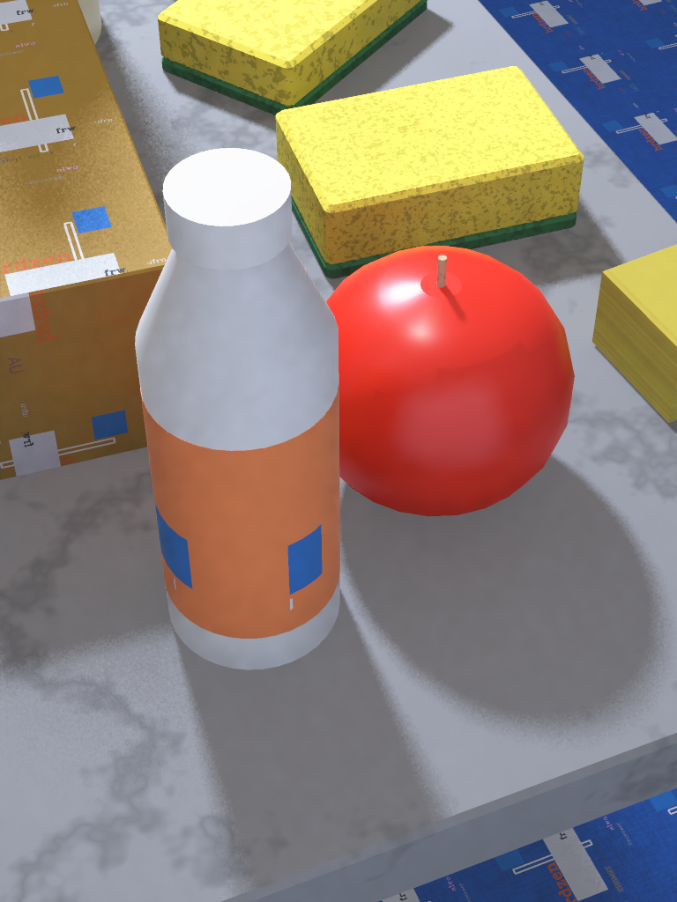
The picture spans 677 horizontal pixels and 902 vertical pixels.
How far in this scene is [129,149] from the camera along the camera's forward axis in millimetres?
527

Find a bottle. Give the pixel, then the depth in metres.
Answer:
(241,417), 0.401 metres

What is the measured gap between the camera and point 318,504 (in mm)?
438

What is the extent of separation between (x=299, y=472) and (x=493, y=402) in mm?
72

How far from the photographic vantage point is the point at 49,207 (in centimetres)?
50.6

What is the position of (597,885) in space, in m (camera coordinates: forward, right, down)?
(1.458, 0.231, 0.389)

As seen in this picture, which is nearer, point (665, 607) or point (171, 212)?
point (171, 212)

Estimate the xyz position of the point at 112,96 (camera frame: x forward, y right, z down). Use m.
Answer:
(0.548, -0.076, -0.119)

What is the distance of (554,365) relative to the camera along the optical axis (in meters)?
0.478

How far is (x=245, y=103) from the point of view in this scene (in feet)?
2.210

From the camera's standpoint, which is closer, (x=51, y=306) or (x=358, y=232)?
(x=51, y=306)

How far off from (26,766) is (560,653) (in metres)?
0.157

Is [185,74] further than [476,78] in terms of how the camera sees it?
Yes

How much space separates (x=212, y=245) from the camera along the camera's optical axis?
0.376 meters

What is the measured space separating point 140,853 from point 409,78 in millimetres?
374

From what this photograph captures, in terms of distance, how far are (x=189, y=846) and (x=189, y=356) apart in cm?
13.5

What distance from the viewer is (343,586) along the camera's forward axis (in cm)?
49.7

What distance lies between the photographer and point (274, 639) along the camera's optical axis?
1.532ft
